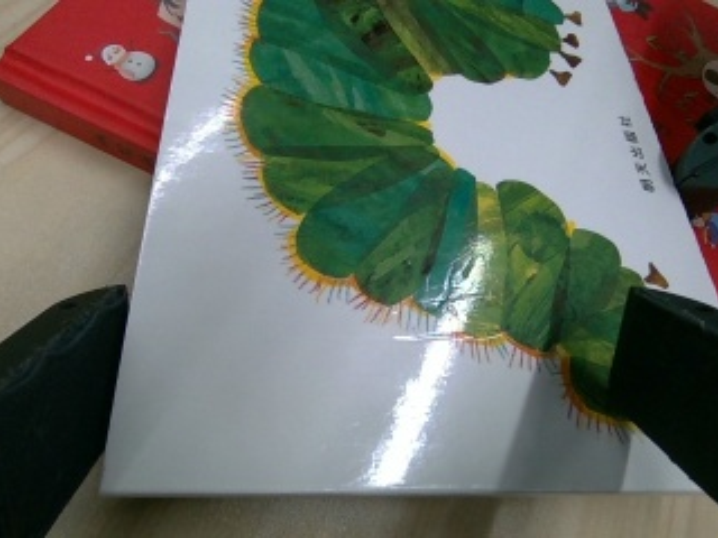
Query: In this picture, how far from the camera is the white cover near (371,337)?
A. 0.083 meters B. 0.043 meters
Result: A. 0.083 meters
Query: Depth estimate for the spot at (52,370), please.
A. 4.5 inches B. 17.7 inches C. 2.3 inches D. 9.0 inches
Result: C. 2.3 inches
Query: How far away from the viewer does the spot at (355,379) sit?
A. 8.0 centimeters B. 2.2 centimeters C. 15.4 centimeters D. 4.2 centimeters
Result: A. 8.0 centimeters
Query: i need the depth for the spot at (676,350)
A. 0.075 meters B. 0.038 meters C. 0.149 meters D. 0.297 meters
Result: A. 0.075 meters
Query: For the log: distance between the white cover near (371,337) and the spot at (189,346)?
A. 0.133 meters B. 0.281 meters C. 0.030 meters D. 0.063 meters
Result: C. 0.030 meters
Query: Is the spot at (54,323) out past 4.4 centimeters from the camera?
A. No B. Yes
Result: B. Yes
